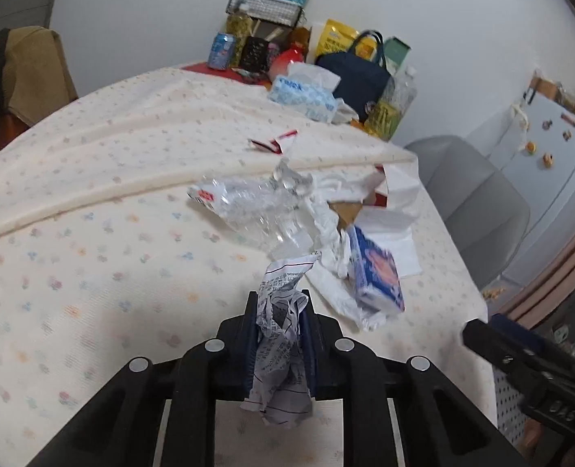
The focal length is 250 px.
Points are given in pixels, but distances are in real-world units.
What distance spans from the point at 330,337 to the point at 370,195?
0.608ft

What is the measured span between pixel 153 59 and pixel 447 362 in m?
1.33

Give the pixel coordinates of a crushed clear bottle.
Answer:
(253, 207)

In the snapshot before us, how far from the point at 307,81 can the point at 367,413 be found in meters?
0.54

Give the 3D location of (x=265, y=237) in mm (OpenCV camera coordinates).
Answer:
(-18, 4, 201)

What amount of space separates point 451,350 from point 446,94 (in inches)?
44.75

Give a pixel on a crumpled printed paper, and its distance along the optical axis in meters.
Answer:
(282, 341), 0.093 meters

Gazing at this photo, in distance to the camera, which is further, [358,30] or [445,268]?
[358,30]

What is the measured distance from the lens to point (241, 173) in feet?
0.81

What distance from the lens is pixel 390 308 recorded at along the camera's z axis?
17.7cm

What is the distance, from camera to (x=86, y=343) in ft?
0.31

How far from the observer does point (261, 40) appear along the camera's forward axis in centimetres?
65.3

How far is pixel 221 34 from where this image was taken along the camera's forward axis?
51.4 cm

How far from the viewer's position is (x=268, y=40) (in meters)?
0.66

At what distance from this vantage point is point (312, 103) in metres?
0.45

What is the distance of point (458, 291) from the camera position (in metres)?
0.27

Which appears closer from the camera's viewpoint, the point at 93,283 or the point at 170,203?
the point at 93,283

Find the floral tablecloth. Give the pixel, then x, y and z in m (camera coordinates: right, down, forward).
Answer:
(94, 260), at (-0.129, 0.018, 0.131)

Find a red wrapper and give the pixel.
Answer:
(277,140)

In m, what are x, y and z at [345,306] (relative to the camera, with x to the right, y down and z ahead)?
(0.041, 0.052, 0.170)

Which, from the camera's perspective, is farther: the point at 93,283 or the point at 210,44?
the point at 210,44
